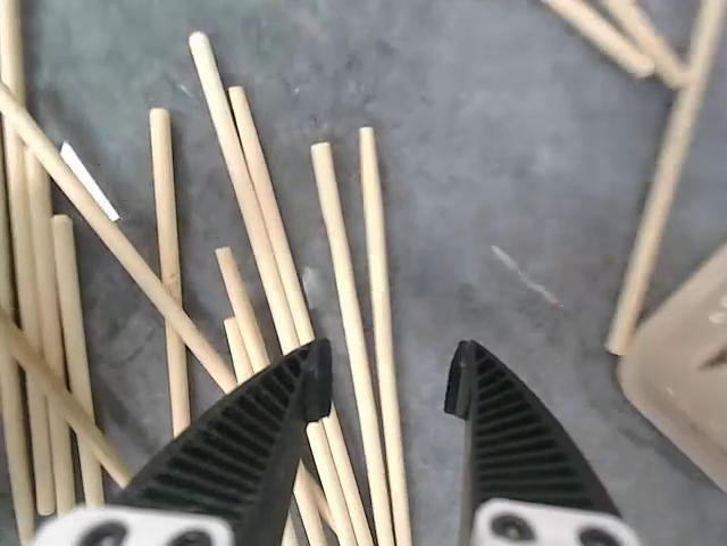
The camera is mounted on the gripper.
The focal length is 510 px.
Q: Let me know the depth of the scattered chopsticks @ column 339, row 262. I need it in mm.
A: 167 mm.
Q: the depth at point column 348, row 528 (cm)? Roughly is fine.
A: 18 cm.
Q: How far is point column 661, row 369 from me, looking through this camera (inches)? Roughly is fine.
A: 6 in.
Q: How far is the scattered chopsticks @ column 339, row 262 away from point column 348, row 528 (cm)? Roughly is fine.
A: 9 cm.
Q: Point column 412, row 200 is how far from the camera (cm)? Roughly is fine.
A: 17 cm.
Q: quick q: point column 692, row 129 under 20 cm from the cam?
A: Yes.
